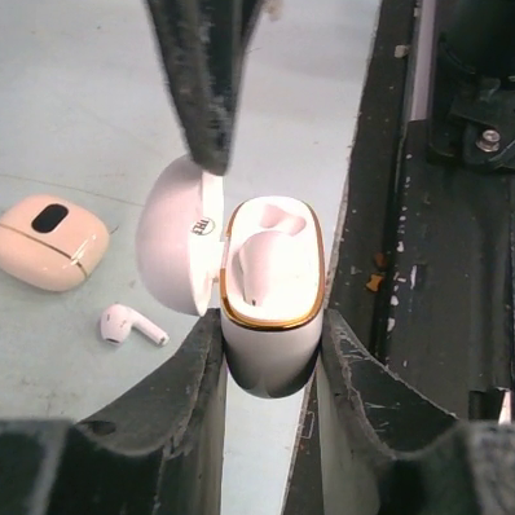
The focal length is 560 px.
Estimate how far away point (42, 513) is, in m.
0.036
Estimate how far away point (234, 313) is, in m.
0.111
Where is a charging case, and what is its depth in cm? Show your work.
Position in the image: (258, 258)
Endpoints: (135, 243), (323, 315)
Apparent size = √((323 - 135)² + (315 - 243)²) = 201 px
True size ≈ 4.1 cm
Depth = focal length × true size / apparent size = 560 × 4.1 / 201 = 11.4 cm
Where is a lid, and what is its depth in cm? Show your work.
Position in the image: (179, 238)
Endpoints: (137, 226), (220, 241)
Apparent size = √((220 - 137)² + (241 - 226)²) = 84 px
True size ≈ 1.8 cm
Depth = focal length × true size / apparent size = 560 × 1.8 / 84 = 12.0 cm
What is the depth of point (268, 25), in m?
0.402
